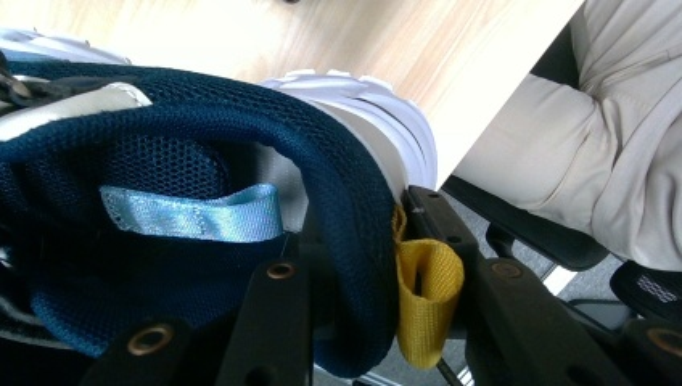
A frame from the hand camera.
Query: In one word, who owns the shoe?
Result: Unknown
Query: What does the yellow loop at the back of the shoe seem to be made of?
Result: Woven fabric webbing
Query: Find which of the padded navy collar near column 354, row 200 and the surface at column 513, row 129 lies farther from the camera.
Result: The surface at column 513, row 129.
Query: Between the surface at column 497, row 73 and the padded navy collar near column 354, row 200, how far is it?
Result: 14.2 inches.
Query: how far is it the surface at column 507, row 76 to the surface at column 496, row 311
Result: 14.8 inches.
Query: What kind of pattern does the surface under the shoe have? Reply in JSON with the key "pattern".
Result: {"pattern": "wood grain"}
